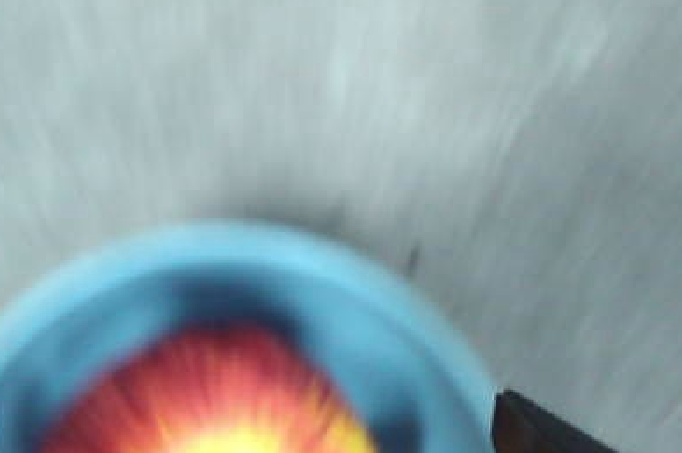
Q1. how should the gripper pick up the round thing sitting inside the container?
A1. gently, around its sides

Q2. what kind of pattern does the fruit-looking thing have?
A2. streaks fanning out from a bright centre

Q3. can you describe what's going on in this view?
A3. a blue round container, like a bowl, sits at the bottom left with a red and yellow fruit-like object inside it. the surface around it is plain grey, and a dark pointed shape pokes in at the bottom right. the whole picture is pretty blurry.

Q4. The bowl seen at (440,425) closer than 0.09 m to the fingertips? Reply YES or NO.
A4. YES

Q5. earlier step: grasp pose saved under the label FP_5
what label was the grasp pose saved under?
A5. the grasp pose was saved under FP_5.

